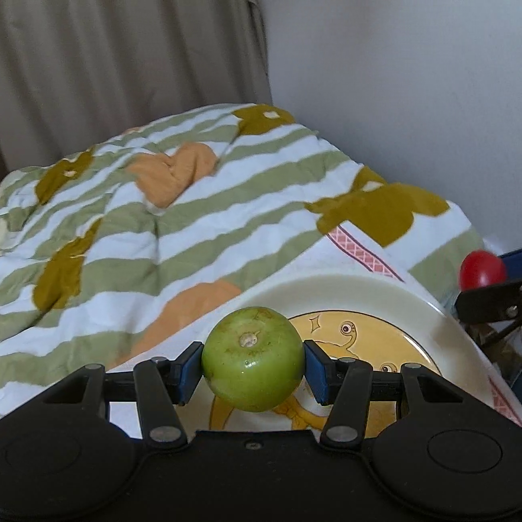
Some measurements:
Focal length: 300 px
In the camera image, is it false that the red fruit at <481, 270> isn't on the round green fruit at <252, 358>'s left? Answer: no
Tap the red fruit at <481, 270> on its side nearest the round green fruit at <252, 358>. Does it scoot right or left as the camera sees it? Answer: right
